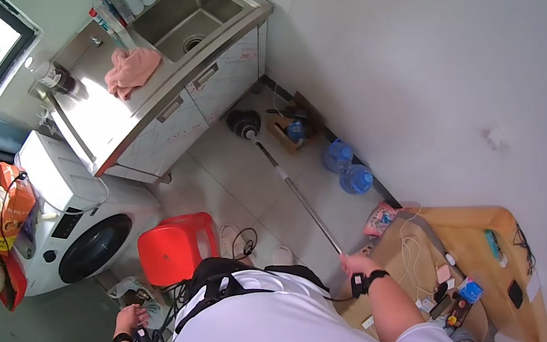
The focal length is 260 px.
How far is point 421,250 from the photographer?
1.007 metres

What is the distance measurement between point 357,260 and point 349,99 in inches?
25.82

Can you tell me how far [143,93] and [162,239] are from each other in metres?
0.571

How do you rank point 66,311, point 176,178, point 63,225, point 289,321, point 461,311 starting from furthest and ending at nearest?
point 176,178, point 461,311, point 66,311, point 63,225, point 289,321

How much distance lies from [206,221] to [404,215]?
1033mm

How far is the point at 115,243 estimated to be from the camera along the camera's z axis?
1.106m

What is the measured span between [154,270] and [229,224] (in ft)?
1.704

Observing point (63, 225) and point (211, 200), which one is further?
point (211, 200)

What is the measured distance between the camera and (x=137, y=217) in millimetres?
1164

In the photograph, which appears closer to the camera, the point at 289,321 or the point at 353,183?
the point at 289,321

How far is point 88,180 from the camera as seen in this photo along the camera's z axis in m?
0.830

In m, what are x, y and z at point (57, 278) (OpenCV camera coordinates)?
(-0.888, 0.430, 0.745)

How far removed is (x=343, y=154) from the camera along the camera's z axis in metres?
1.251

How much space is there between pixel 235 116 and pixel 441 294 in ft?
4.655

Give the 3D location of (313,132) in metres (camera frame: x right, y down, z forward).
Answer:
(0.214, -0.203, 1.383)

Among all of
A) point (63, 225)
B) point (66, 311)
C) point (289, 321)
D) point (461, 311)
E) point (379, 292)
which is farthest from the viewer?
point (461, 311)

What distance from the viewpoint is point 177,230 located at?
3.257ft

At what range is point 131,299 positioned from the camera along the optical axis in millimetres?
1144

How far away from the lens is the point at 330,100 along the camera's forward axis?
3.687 feet

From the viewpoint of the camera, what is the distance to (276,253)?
4.398ft

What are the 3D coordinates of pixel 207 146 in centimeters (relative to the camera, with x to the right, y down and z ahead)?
(-36.1, -13.7, 141.0)

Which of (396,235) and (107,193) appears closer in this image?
(107,193)

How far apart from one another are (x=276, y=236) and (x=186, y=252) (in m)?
0.569
